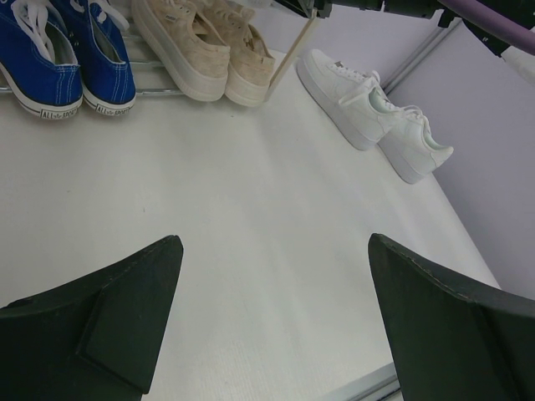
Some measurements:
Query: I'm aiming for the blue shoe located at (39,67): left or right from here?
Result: Left
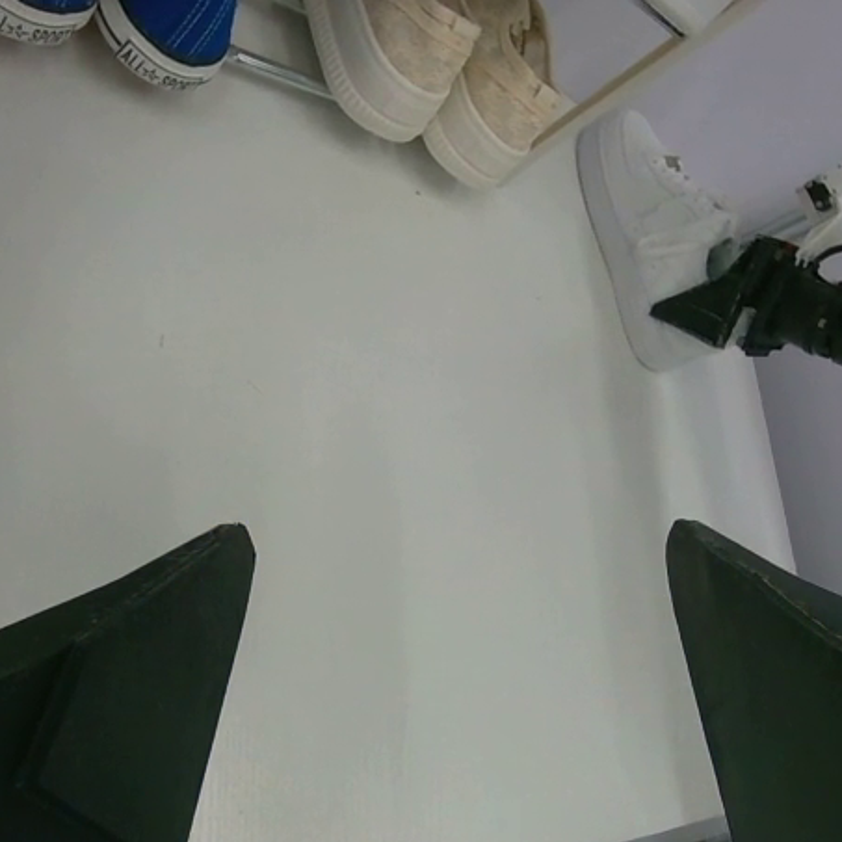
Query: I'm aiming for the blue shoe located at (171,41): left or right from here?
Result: Left
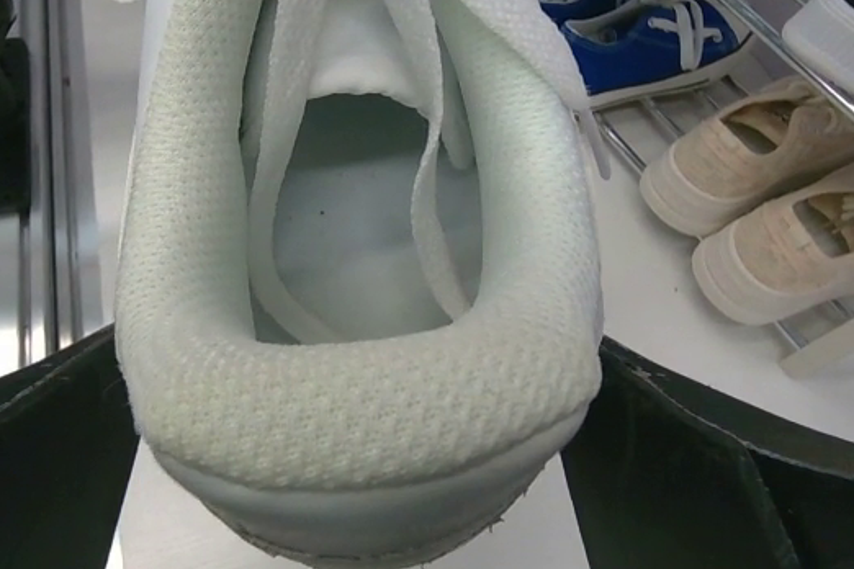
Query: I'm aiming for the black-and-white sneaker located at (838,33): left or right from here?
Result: Right
